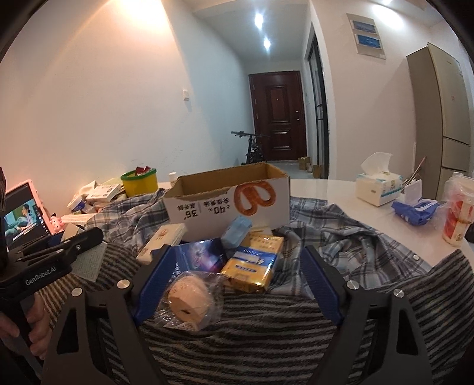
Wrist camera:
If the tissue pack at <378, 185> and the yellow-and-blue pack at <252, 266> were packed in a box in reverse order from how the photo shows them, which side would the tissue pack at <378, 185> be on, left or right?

Left.

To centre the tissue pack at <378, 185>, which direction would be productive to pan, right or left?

Right.

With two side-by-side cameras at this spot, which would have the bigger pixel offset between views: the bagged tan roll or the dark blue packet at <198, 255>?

The bagged tan roll.

